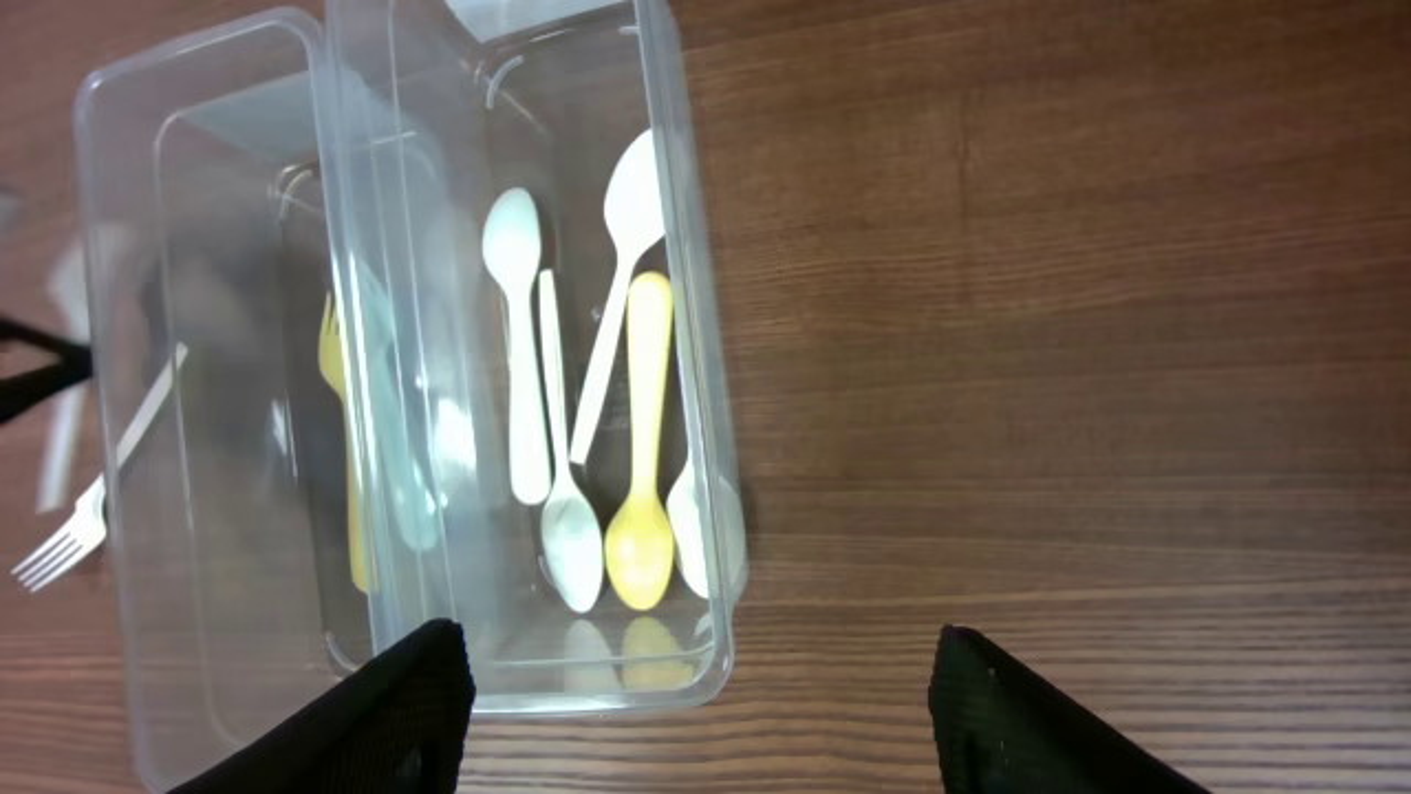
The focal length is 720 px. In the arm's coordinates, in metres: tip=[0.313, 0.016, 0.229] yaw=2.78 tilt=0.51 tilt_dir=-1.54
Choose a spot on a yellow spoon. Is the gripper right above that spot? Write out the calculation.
Yellow spoon: pixel (640, 550)
Spot straight below the gripper: (810, 489)
Gap right in the picture ≈ -0.078 m
Gap up in the picture ≈ -0.029 m
Picture right, in the arm's axes = (cos(yaw), sin(yaw)) = (cos(2.78), sin(2.78)) = (-0.935, 0.354)
Picture up, in the arm's axes = (-sin(yaw), cos(yaw)) = (-0.354, -0.935)
Move = gap right · picture right + gap up · picture up = -0.078 · (-0.935, 0.354) + (-0.029) · (-0.354, -0.935) = (0.083, 0.000) m
Target = tip + move = (0.313, 0.016) + (0.083, 0.000) = (0.396, 0.016) m
Distance to move = √(0.083² + 0.000²) = 0.083 m
Lined up (within 0.02 m)? 0.083 ≥ 0.02, so no
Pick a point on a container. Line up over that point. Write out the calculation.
Container: pixel (300, 151)
Spot straight below the gripper: (810, 489)
Gap right in the picture ≈ -0.273 m
Gap up in the picture ≈ 0.176 m
Picture right, in the arm's axes = (cos(yaw), sin(yaw)) = (cos(2.78), sin(2.78)) = (-0.935, 0.354)
Picture up, in the arm's axes = (-sin(yaw), cos(yaw)) = (-0.354, -0.935)
Move = gap right · picture right + gap up · picture up = -0.273 · (-0.935, 0.354) + 0.176 · (-0.354, -0.935) = (0.193, -0.261) m
Target = tip + move = (0.313, 0.016) + (0.193, -0.261) = (0.506, -0.245) m
Distance to move = √(0.193² + (-0.261)²) = 0.325 m
Already lined up (within 0.02 m)? 0.325 ≥ 0.02, so no
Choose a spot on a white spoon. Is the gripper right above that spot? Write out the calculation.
White spoon: pixel (512, 241)
Spot straight below the gripper: (810, 489)
Gap right in the picture ≈ -0.150 m
Gap up in the picture ≈ 0.122 m
Picture right, in the arm's axes = (cos(yaw), sin(yaw)) = (cos(2.78), sin(2.78)) = (-0.935, 0.354)
Picture up, in the arm's axes = (-sin(yaw), cos(yaw)) = (-0.354, -0.935)
Move = gap right · picture right + gap up · picture up = -0.150 · (-0.935, 0.354) + 0.122 · (-0.354, -0.935) = (0.097, -0.167) m
Target = tip + move = (0.313, 0.016) + (0.097, -0.167) = (0.410, -0.151) m
Distance to move = √(0.097² + (-0.167)²) = 0.193 m
Lined up (within 0.02 m)? 0.193 ≥ 0.02, so no
